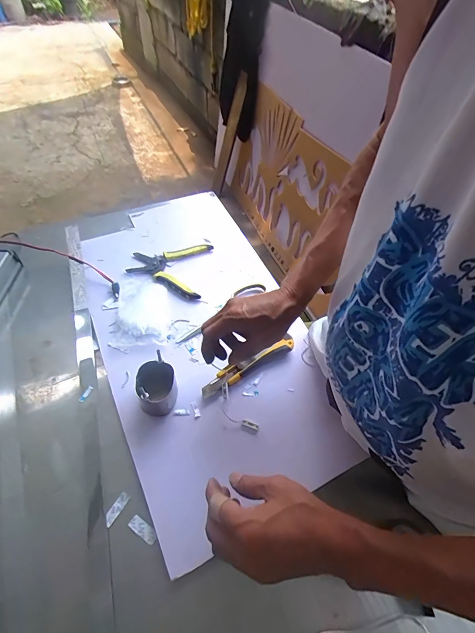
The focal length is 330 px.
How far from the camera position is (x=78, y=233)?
69.8cm

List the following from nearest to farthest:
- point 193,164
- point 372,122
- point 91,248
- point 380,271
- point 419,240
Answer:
point 419,240, point 380,271, point 91,248, point 372,122, point 193,164

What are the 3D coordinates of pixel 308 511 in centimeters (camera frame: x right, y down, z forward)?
(6.4, 17.4, 29.2)

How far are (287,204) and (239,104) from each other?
1.904 ft

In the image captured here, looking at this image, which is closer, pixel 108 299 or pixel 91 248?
pixel 108 299

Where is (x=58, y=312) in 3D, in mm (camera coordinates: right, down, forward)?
(-389, -8, 709)

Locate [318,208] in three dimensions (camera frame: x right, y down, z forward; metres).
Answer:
(0.353, -0.474, 1.432)

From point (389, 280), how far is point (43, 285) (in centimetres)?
69.2

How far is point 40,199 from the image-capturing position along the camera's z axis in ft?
7.89

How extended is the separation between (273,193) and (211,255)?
1.17 m

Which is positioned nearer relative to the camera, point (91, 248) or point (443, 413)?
point (443, 413)

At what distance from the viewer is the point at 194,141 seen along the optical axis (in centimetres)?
258.3

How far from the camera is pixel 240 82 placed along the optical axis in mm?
1594

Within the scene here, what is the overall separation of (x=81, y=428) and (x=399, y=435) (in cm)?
42.0

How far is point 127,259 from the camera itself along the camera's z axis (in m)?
0.68

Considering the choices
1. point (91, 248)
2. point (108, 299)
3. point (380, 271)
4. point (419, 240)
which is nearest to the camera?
point (419, 240)

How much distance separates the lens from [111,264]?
663mm

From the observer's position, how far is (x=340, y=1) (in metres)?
1.07

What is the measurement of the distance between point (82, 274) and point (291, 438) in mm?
491

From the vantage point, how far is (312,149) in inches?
54.64

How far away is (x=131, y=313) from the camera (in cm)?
57.8

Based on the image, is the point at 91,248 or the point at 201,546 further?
the point at 91,248

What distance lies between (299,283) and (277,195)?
4.577ft
